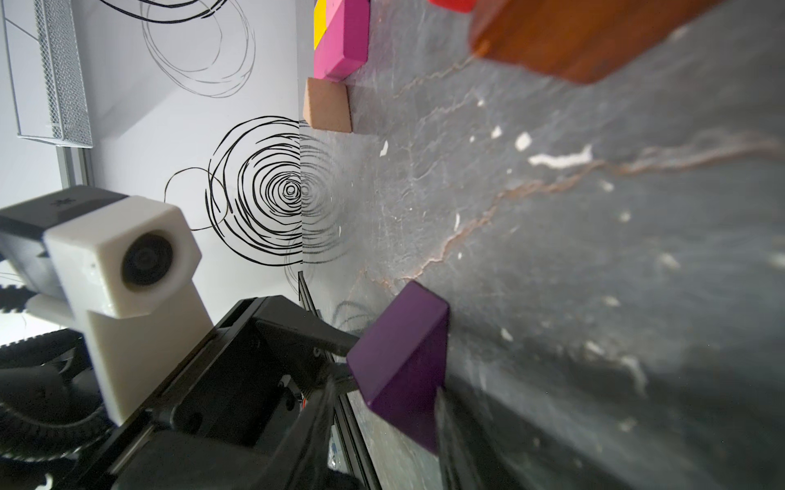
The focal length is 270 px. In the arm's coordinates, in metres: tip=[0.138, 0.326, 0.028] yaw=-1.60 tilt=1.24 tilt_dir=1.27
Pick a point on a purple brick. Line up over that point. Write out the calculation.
Purple brick: pixel (396, 361)
Going straight down, the gripper lands at: (389, 399)
Error right in the picture ≈ 0.002 m
Error up in the picture ≈ 0.014 m
Picture right, in the arm's axes = (cos(yaw), sin(yaw)) = (cos(-1.60), sin(-1.60)) = (-0.029, -1.000)
Picture up, in the arm's axes = (-sin(yaw), cos(yaw)) = (1.000, -0.029)
Move = error right × picture right + error up × picture up = 0.002 × (-0.029, -1.000) + 0.014 × (1.000, -0.029) = (0.014, -0.002) m
New position = tip + move = (0.138, 0.326) + (0.014, -0.002) = (0.152, 0.324) m
Distance to move = √(0.014² + (-0.002)²) = 0.014 m
Already lined up (within 0.02 m)? 0.014 < 0.02, so yes
